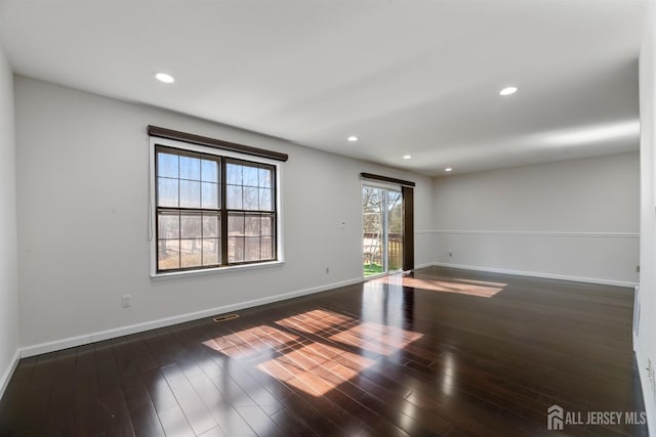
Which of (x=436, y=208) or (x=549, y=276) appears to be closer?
(x=549, y=276)

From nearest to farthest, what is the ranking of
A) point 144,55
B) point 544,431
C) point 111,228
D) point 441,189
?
point 544,431, point 144,55, point 111,228, point 441,189

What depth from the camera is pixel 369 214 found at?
20.8ft

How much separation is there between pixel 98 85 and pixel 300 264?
328 centimetres

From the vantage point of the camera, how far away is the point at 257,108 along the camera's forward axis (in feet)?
10.6

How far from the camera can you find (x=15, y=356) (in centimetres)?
240

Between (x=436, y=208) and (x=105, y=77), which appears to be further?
(x=436, y=208)

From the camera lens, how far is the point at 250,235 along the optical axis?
4145 millimetres

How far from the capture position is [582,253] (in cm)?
560

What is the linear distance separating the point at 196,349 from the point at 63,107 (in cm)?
261

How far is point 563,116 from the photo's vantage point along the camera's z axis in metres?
3.43

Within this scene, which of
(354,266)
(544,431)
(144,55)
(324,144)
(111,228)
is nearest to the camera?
(544,431)

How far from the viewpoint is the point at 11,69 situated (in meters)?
2.39

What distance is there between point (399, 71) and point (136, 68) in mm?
2192

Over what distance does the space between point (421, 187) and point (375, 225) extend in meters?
1.94

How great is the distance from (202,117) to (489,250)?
6618 mm

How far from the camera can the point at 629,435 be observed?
5.24 feet

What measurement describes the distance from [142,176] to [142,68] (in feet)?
3.94

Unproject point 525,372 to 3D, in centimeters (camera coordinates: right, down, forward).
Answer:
(155, 121, 226)

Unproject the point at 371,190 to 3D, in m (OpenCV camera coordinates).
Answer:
(0.96, -0.61, 6.34)

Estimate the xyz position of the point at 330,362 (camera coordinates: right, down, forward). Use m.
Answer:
(0.02, 1.23, 2.44)

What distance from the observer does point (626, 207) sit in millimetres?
5180
